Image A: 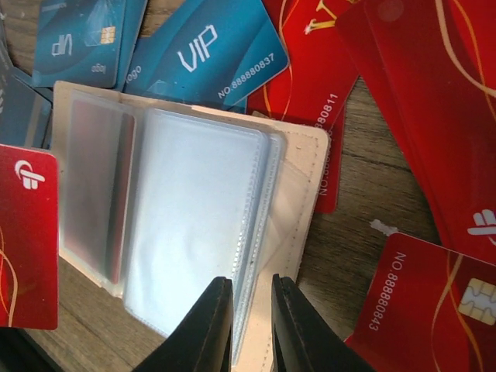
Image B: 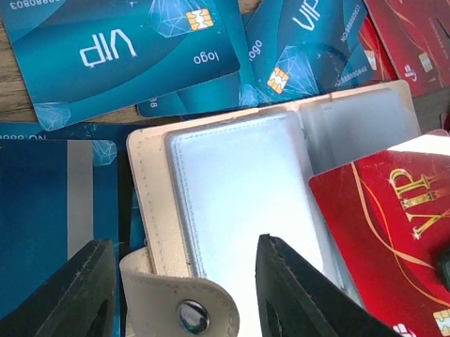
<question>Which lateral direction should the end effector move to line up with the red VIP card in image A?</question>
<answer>Left</answer>
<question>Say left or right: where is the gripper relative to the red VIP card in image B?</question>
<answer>Left</answer>
